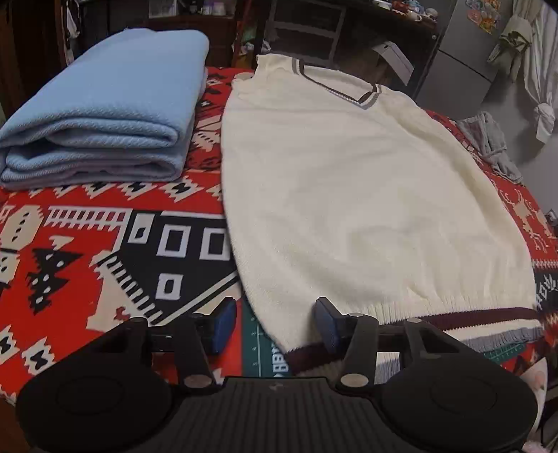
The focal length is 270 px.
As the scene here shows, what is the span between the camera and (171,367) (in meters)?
0.133

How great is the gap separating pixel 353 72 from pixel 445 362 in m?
1.666

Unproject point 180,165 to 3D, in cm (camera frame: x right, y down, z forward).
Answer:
(-8.6, -5.5, 21.8)

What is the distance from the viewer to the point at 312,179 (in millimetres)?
247

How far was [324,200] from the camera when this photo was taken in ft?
0.758

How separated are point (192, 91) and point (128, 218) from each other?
0.146 m

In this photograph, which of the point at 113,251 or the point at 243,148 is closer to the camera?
the point at 113,251

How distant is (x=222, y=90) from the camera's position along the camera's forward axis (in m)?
0.370

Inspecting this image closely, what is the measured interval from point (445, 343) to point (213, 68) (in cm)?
53.3

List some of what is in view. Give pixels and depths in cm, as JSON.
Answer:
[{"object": "cream vest", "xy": [367, 192], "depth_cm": 24.8}, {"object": "table", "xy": [98, 242], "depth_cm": 17.7}]

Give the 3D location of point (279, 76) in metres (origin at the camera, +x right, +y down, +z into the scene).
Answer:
(0.001, -0.257, 0.405)

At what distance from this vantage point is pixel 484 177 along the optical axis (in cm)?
30.6

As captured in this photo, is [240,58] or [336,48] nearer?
[240,58]

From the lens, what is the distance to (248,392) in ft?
0.181

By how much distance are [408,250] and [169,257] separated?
19.5cm

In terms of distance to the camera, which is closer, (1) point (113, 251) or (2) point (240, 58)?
(1) point (113, 251)

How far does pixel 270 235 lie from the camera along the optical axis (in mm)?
198

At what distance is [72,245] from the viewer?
0.555 feet
